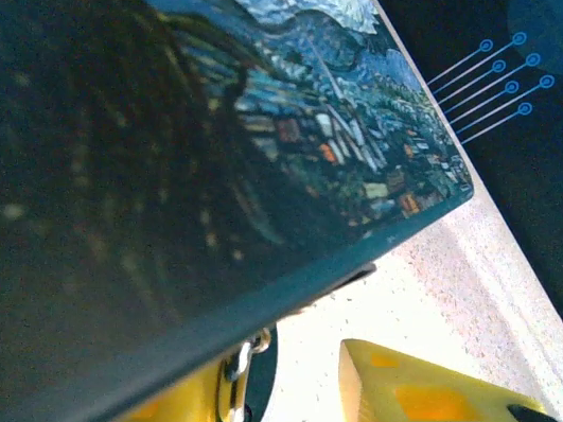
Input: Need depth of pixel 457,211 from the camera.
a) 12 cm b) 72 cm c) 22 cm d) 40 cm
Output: d
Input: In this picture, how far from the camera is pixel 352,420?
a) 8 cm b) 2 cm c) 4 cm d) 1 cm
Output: a
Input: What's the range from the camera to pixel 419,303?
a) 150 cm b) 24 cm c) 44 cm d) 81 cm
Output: b
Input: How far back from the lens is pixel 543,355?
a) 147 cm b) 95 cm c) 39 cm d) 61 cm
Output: c
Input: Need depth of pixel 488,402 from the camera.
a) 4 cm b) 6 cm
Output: b
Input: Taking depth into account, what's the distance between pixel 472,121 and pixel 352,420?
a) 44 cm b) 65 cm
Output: b
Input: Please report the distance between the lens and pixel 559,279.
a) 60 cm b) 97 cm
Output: a
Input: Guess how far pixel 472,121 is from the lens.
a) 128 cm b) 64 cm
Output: b
